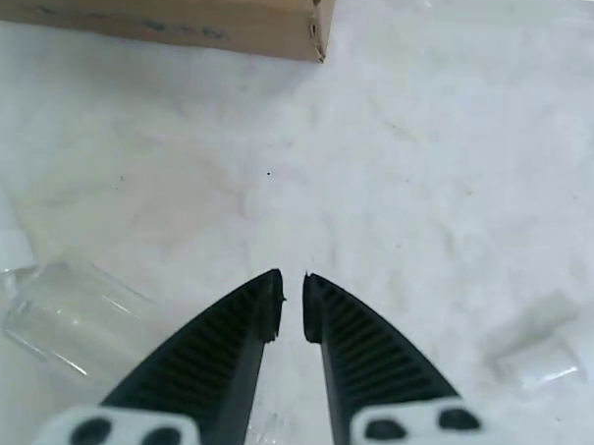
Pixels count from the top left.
Query: Of the two, pixel [357, 3] and pixel [112, 435], which one is farther back?
Result: pixel [357, 3]
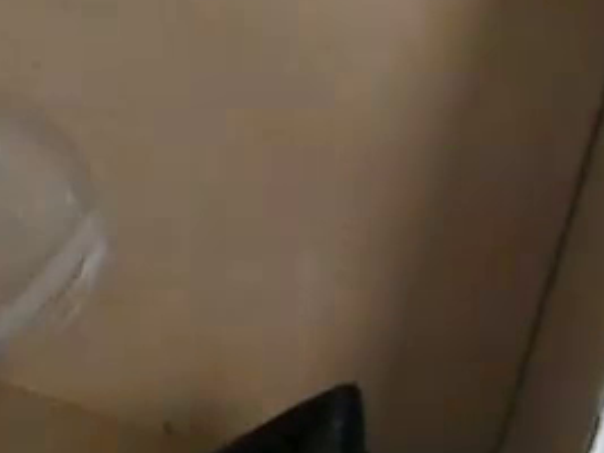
Query: Of the two, pixel [587, 404] and pixel [231, 325], which one is farther back?
Result: pixel [231, 325]
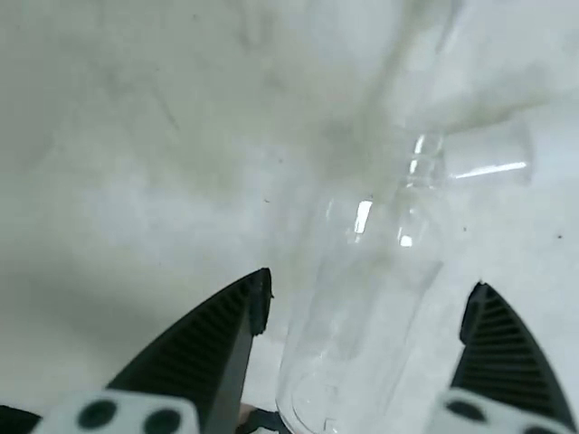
Query: Of the two, pixel [12, 402] and pixel [52, 138], which one is farther back?
Result: pixel [12, 402]
